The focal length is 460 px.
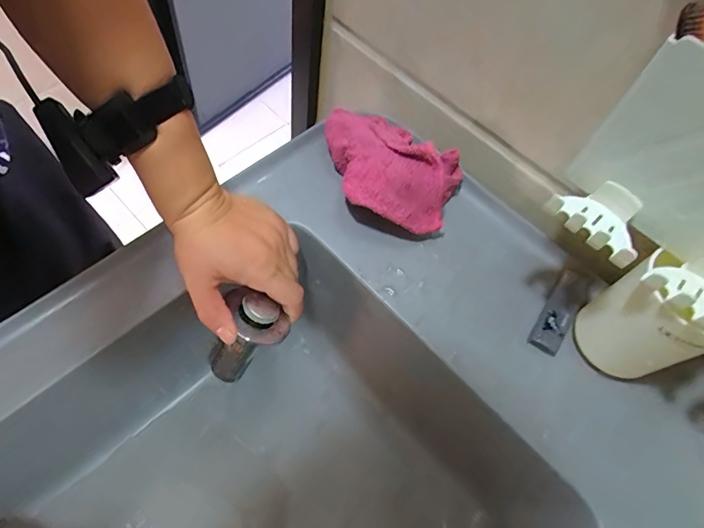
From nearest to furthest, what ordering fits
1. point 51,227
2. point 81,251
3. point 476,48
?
point 476,48 → point 51,227 → point 81,251

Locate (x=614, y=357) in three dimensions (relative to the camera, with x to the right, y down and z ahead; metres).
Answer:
(0.184, 0.066, 0.339)

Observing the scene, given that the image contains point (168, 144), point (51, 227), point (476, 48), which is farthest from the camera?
point (51, 227)

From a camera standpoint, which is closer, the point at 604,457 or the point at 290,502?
the point at 604,457

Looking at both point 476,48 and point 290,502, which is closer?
point 476,48

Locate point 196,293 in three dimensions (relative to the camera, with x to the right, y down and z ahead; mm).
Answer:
(-118, 23, 339)

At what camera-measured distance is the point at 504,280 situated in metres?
0.40

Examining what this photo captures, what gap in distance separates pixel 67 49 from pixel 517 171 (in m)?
0.36

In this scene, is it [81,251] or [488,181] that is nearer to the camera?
[488,181]

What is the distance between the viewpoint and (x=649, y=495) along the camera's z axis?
329mm

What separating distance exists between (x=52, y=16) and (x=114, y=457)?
36.5 cm

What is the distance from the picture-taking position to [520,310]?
1.264ft

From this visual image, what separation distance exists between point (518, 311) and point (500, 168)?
13.7cm

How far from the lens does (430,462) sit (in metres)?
0.43

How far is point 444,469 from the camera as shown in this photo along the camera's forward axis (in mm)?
425

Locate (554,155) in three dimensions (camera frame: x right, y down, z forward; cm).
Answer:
(16.0, -8.6, 37.9)

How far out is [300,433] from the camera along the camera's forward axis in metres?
0.45

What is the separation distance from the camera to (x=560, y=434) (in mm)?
338

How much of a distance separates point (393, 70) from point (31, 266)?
0.41 metres

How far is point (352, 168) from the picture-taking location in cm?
39.3

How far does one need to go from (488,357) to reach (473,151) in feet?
0.66

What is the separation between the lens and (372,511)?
0.42 meters

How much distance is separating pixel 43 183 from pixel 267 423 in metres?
0.34
